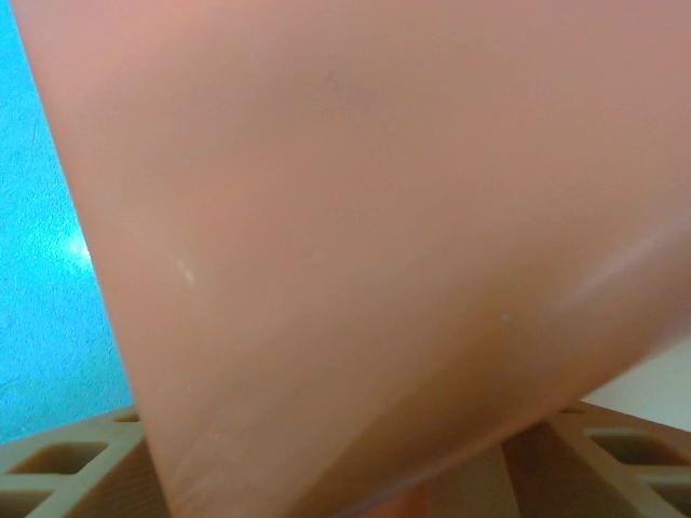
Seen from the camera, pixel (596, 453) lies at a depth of 64 mm.
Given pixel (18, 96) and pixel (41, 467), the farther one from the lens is pixel (18, 96).
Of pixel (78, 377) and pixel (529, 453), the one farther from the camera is pixel (78, 377).
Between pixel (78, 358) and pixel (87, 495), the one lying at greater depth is pixel (78, 358).
